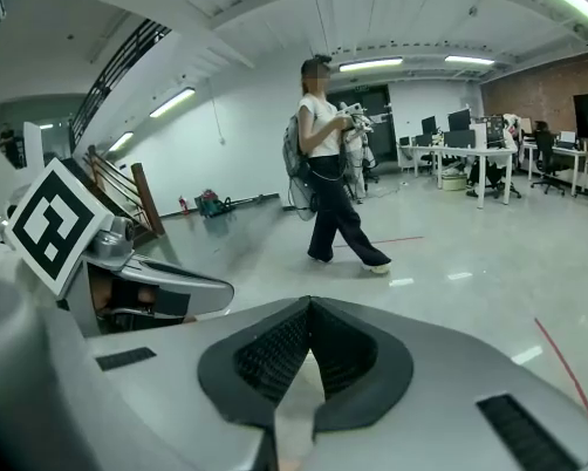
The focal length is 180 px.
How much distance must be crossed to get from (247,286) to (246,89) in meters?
3.148

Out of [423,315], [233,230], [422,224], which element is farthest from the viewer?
[233,230]

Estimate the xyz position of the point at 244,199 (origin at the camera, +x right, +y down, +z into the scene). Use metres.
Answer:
(-0.992, -0.692, 3.418)

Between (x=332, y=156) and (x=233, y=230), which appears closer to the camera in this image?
(x=332, y=156)

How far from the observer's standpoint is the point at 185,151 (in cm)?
330.5

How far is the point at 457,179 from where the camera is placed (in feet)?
7.042

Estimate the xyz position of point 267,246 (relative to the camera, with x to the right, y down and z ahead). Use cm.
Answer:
(-31.5, 13.5, 212.6)

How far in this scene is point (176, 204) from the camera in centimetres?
397.7

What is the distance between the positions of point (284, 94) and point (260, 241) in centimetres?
240.5

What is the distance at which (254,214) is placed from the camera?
2549 millimetres

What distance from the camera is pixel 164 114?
305.2 cm

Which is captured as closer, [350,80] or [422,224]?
[422,224]

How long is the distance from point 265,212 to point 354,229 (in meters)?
1.709

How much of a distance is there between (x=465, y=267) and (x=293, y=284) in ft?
4.367

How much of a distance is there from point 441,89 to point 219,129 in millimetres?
5821

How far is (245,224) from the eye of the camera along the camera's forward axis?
2245mm

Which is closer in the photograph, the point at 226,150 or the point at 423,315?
the point at 423,315

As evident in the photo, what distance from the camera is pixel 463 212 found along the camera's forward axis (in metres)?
1.591

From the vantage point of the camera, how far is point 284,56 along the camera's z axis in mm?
2085

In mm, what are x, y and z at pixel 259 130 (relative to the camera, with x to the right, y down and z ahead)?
(-636, -1806, 2759)

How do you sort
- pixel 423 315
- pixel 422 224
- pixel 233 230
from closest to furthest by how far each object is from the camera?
pixel 423 315 → pixel 422 224 → pixel 233 230

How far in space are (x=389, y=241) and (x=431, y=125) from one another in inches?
109.32

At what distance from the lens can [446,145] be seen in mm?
1910
